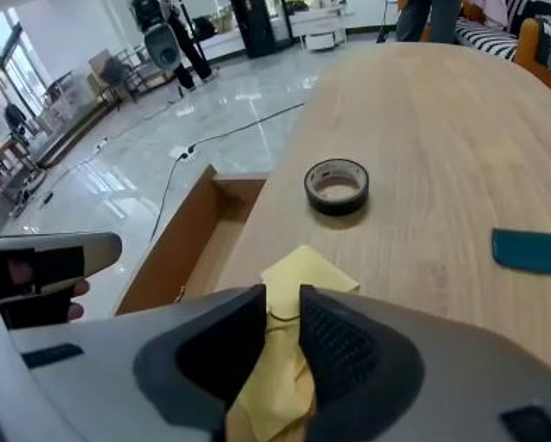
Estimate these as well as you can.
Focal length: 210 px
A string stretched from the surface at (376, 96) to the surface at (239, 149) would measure 0.874 m.
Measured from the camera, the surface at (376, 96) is 0.267 m away.
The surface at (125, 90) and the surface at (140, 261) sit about 3.911 m from each other.
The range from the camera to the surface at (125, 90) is 2.636 m.
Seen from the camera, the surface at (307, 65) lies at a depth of 1.578 m.
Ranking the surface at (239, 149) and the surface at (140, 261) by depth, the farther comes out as the surface at (239, 149).
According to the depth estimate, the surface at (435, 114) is 0.211 m from the camera.
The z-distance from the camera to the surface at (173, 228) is 0.296 m.
